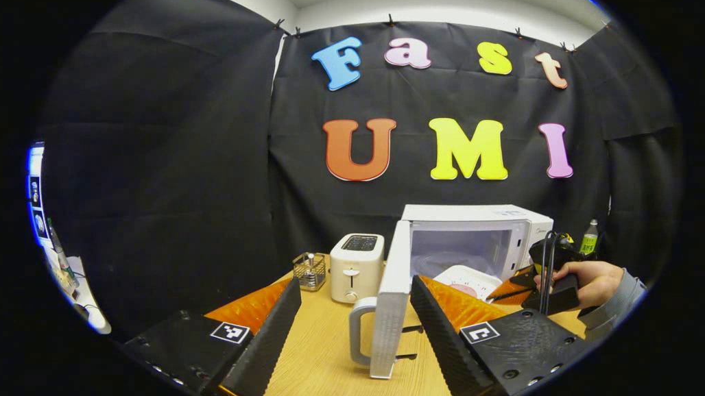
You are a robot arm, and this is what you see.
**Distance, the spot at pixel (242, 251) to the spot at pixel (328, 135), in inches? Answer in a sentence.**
My estimate is 25.9 in.

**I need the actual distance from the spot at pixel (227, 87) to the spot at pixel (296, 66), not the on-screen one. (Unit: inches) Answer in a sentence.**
It comes to 15.9 in.

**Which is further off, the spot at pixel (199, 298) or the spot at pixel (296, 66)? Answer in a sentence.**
The farther one is the spot at pixel (296, 66).

